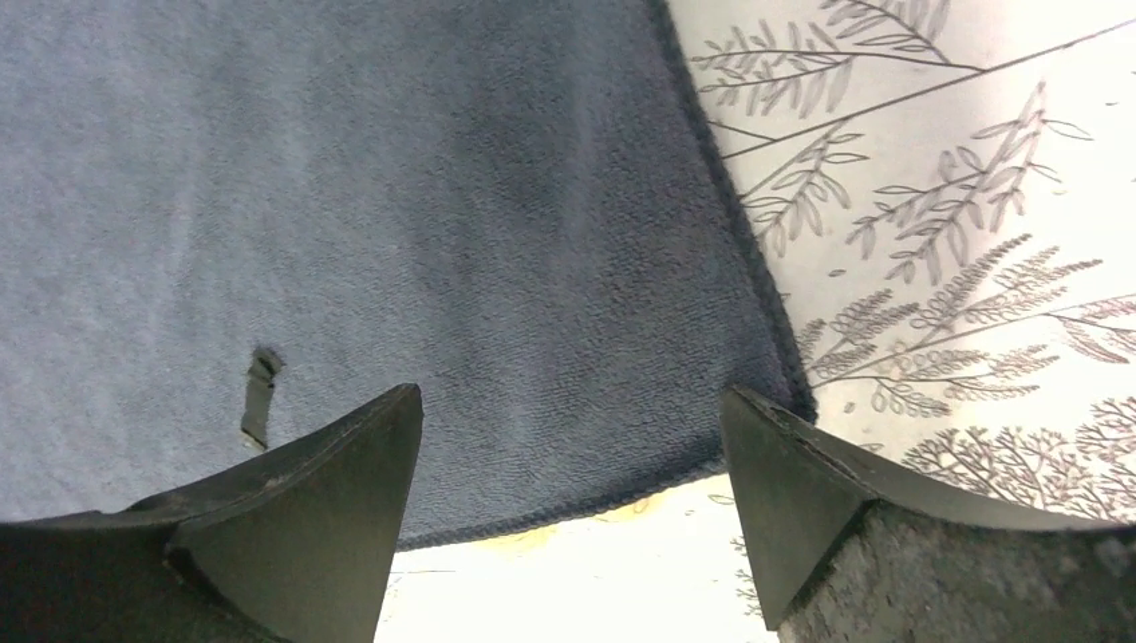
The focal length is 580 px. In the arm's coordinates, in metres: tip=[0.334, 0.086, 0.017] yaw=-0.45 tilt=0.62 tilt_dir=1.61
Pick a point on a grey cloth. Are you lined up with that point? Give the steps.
Grey cloth: pixel (389, 188)
Spot straight below the gripper: (589, 371)
Offset right in the image ≈ -0.060 m
Offset up in the image ≈ 0.048 m
Image right, in the arm's axes = (cos(yaw), sin(yaw)) = (cos(-0.45), sin(-0.45)) = (0.900, -0.435)
Image up, in the arm's axes = (-sin(yaw), cos(yaw)) = (0.435, 0.900)
Move = offset right * image right + offset up * image up = -0.060 * (0.900, -0.435) + 0.048 * (0.435, 0.900) = (-0.033, 0.069) m
Goal = tip + move = (0.334, 0.086) + (-0.033, 0.069) = (0.301, 0.155) m
Length of the move = sqrt((-0.033)^2 + 0.069^2) = 0.076 m
Lined up (within 0.02 m)? 0.076 >= 0.02, so no
